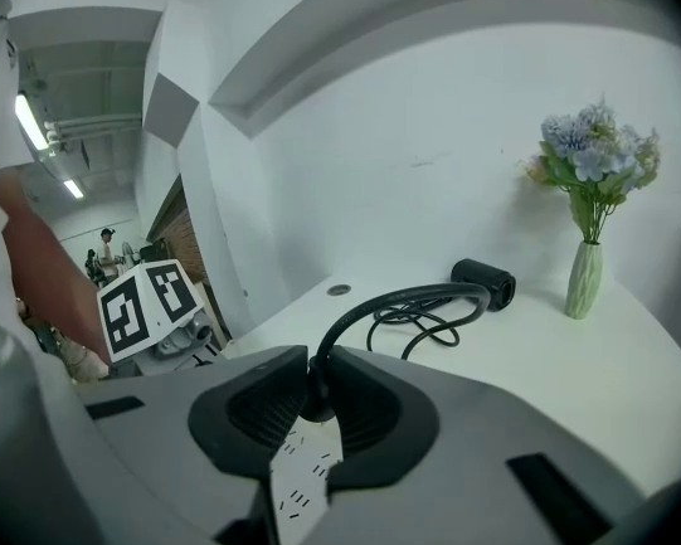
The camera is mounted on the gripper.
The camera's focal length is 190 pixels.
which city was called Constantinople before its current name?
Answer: Istanbul, in modern Turkey, was formerly called Constantinople.
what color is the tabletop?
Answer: white
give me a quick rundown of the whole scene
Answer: A gripper is holding the end of a black cable over a white table, with a dark cylindrical object and a vase of flowers near the wall. On the left, an arm reaches toward a second device with black-and-white square markers on it. Behind that is a larger room with ceiling lights and a person in the distance.
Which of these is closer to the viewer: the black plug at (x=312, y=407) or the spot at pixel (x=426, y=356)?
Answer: the black plug at (x=312, y=407)
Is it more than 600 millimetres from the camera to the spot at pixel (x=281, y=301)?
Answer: yes
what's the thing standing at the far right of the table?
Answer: It's a pale green vase holding a bunch of flowers.
